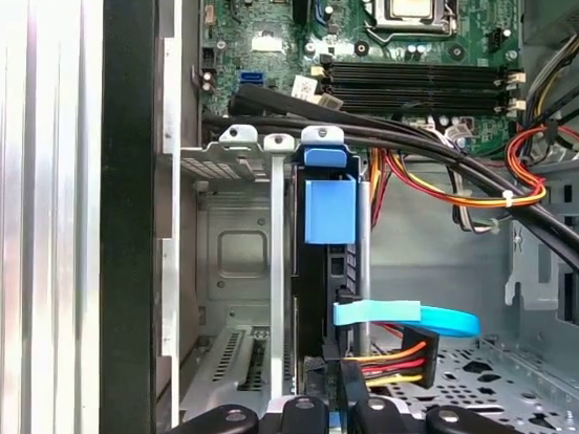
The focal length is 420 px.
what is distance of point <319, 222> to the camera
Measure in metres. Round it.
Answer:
Looks like 0.17 metres.
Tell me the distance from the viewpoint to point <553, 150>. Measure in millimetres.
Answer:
Looks like 308 millimetres.
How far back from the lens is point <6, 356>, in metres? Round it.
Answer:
0.32 metres, roughly.
